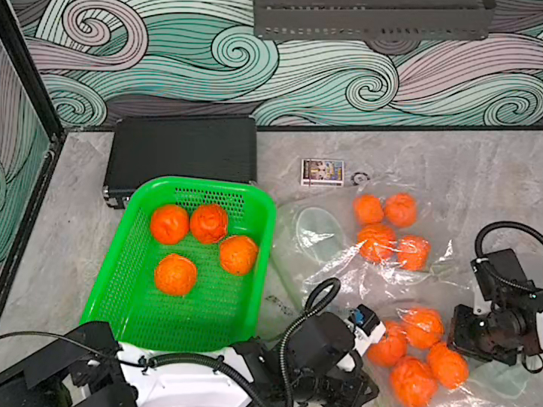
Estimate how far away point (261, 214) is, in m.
0.987
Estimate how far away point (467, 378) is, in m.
0.834
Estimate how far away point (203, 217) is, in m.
0.992
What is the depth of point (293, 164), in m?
1.171
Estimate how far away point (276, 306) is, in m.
0.961
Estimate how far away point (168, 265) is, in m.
0.935
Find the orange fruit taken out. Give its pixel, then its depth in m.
(171, 223), 0.987 m
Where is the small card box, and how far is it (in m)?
(315, 172), 1.135 m
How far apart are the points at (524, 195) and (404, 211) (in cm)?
28.0
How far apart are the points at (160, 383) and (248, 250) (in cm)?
46.9
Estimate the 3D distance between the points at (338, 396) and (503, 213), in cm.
55.4
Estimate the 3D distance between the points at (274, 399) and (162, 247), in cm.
47.1
